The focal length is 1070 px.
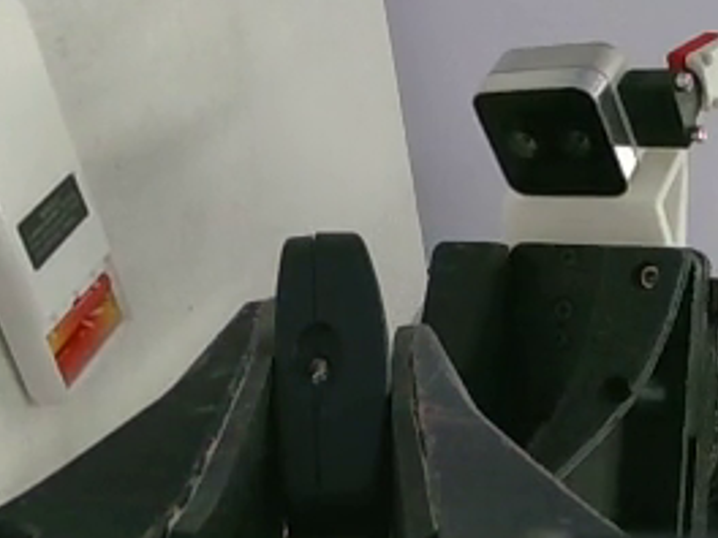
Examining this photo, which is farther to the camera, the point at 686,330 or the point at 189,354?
the point at 189,354

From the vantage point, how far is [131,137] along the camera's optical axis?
43.4 centimetres

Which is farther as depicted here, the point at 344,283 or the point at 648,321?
the point at 648,321

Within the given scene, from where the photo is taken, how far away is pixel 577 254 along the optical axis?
0.297 meters

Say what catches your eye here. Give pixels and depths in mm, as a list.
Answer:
- white card (14, 188): 331 mm

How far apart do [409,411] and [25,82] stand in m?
0.267

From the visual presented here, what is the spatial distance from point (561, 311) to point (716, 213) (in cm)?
55.5

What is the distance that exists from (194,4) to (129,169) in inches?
4.02

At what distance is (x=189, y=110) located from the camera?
1.579ft

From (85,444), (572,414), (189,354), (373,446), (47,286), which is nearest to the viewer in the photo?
(373,446)

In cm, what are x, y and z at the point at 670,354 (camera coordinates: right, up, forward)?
(8.1, -2.2, 27.8)

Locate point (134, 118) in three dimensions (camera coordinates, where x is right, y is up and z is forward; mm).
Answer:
(-91, 62, 437)

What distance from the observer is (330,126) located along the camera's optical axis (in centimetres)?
65.2

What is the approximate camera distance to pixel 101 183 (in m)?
0.410

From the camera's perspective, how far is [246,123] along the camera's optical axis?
53.9 cm

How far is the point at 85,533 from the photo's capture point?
0.076 metres

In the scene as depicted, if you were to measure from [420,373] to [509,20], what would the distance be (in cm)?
70.7

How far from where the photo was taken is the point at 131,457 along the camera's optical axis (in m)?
0.094
